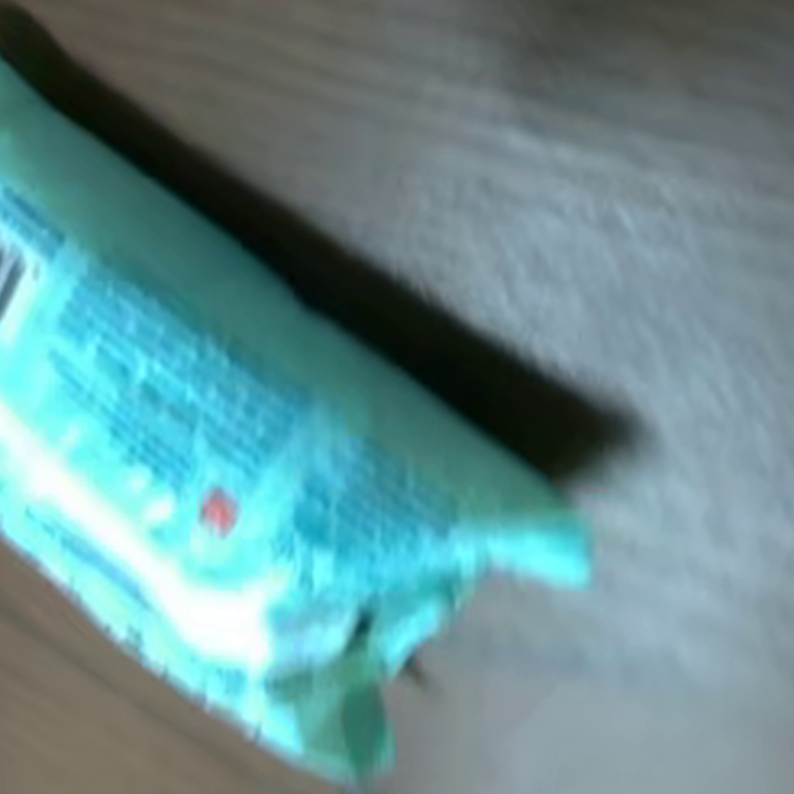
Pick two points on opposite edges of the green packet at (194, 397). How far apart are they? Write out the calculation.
Physical span ≈ 6.0 cm
Opposite edges: (53, 578), (282, 286)
Apparent span = sqrt((282 - 53)^2 + (578 - 286)^2) = 371 px
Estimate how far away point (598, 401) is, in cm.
15.4
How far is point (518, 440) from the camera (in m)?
0.16
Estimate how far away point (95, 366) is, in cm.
15.2
